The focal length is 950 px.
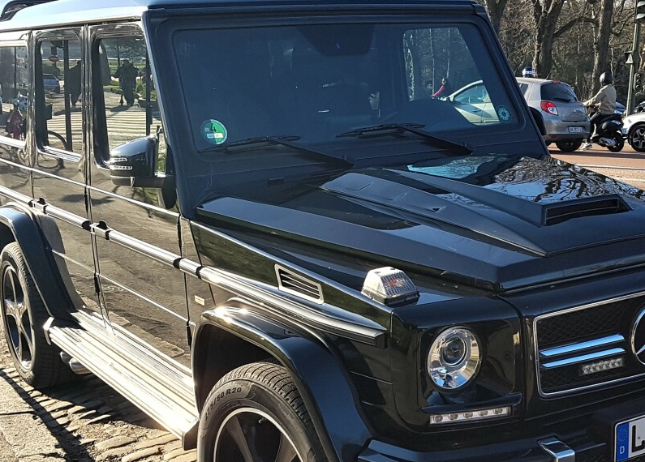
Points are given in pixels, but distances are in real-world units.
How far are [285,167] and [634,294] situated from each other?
156 cm

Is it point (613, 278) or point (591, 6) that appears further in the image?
point (591, 6)

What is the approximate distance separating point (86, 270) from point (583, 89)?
57692 mm

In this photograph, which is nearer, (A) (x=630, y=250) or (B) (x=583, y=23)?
(A) (x=630, y=250)

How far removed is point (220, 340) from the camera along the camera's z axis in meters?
3.50

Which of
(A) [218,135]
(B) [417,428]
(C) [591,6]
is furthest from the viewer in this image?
(C) [591,6]

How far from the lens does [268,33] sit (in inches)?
159

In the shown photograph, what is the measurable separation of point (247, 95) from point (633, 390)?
1.94m

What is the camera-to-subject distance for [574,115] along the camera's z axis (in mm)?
20541

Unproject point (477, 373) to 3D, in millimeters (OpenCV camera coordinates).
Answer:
(457, 420, 2758)

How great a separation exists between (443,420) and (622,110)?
34.6 metres

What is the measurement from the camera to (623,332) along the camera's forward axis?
292 centimetres

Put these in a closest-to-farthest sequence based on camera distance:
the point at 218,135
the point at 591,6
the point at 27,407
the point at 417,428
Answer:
the point at 417,428 → the point at 218,135 → the point at 27,407 → the point at 591,6

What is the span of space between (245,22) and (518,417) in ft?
6.80

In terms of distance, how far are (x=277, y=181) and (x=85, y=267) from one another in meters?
1.66

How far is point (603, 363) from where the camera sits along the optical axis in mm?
2889

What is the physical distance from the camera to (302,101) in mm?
4022

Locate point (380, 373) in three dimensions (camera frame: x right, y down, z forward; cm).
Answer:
(17, 42, 277)

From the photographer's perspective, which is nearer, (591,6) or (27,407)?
(27,407)

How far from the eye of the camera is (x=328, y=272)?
3051 millimetres

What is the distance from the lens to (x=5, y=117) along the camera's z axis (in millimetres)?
6113

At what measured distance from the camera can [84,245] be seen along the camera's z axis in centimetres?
497

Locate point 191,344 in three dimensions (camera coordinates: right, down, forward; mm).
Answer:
(-518, 455, 3805)
